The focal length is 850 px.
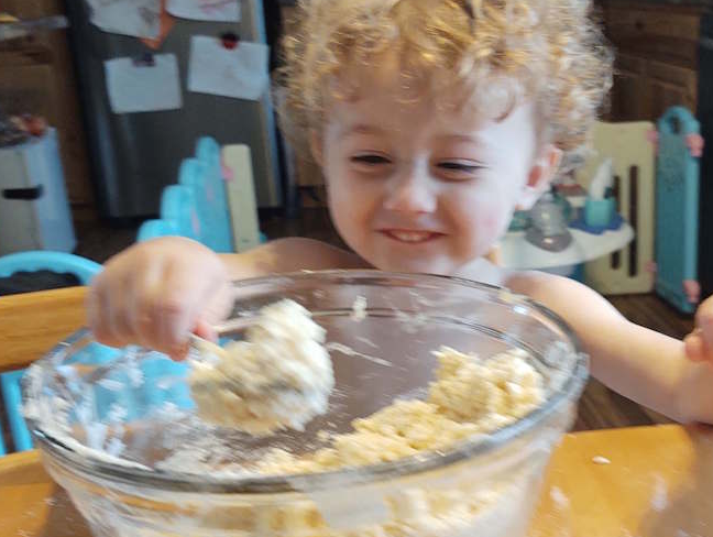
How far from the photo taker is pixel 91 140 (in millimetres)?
3516

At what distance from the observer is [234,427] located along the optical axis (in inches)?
18.9

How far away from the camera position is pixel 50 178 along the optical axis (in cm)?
304

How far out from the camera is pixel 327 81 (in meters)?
0.83

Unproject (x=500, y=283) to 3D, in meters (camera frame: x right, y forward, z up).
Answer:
(0.17, 0.99, -0.02)

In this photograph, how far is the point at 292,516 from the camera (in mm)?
343

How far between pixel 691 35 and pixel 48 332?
2.28 meters

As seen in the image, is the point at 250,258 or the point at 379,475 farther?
the point at 250,258

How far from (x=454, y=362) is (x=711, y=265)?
2189mm

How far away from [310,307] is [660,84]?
2507mm

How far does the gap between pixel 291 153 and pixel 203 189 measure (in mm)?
1810

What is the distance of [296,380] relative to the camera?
466 millimetres

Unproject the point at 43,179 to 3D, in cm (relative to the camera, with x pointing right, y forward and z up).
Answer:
(-109, 300, 31)

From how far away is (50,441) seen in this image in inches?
14.7

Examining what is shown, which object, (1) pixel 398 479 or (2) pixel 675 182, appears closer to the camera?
(1) pixel 398 479

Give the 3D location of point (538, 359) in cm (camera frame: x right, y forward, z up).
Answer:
(11, 50, -5)

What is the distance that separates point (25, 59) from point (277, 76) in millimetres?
2575

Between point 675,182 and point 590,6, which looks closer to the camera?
point 590,6

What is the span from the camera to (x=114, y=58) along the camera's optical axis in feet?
11.2

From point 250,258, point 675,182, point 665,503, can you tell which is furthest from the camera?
point 675,182

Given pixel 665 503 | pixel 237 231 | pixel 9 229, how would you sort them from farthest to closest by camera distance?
1. pixel 9 229
2. pixel 237 231
3. pixel 665 503

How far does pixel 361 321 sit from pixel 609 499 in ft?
0.69

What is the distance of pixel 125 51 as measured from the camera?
341 centimetres
